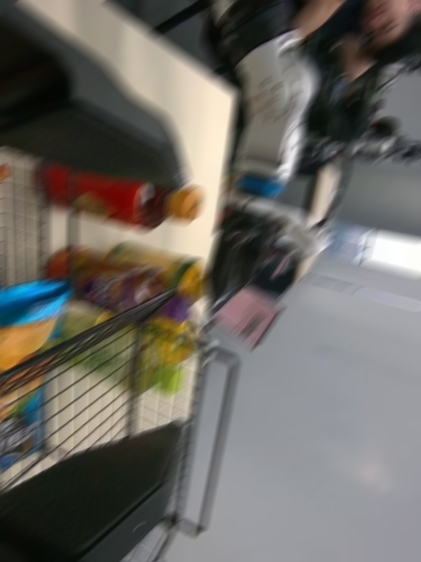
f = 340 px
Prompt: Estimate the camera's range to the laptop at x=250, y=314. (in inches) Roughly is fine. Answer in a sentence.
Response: In camera coordinates, the laptop at x=250, y=314 has a depth of 46 inches.

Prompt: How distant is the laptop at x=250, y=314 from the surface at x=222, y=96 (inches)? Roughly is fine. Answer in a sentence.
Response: The estimated distance from the laptop at x=250, y=314 to the surface at x=222, y=96 is 29 inches.

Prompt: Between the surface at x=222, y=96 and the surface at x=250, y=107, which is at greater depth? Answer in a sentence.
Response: Comparing the surface at x=222, y=96 with the surface at x=250, y=107, the object at greater depth is the surface at x=222, y=96.

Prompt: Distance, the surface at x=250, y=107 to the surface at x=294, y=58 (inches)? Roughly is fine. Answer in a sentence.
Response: The actual distance between the surface at x=250, y=107 and the surface at x=294, y=58 is close to 2 inches.

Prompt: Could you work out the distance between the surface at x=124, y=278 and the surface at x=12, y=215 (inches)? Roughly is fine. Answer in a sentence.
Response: A straight line from the surface at x=124, y=278 to the surface at x=12, y=215 would be 4 inches long.

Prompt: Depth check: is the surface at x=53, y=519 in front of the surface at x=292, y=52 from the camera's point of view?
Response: Yes

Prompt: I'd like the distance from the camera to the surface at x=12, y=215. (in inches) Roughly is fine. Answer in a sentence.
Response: Measured from the camera, the surface at x=12, y=215 is 11 inches away.

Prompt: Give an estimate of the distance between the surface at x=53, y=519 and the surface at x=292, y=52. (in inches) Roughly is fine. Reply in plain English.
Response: Straight-line distance, the surface at x=53, y=519 to the surface at x=292, y=52: 14 inches.

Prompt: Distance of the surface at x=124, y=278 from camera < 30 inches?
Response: Yes

